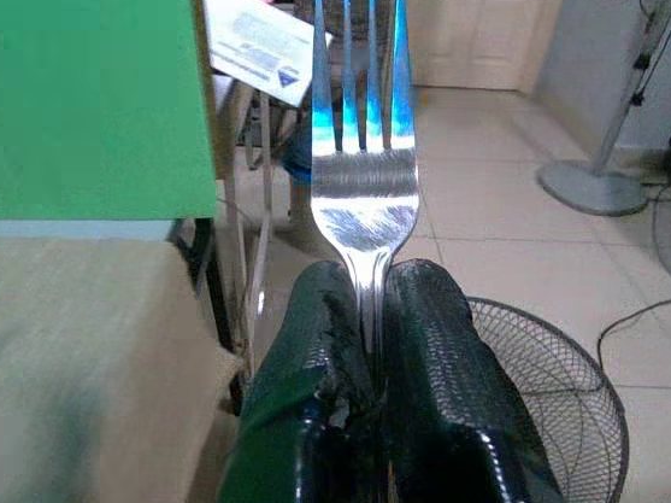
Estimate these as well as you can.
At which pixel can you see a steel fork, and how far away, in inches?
(365, 180), 4.4 inches
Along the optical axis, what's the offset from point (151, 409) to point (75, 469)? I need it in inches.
-2.9 inches
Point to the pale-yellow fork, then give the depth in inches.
I can't see the pale-yellow fork here.
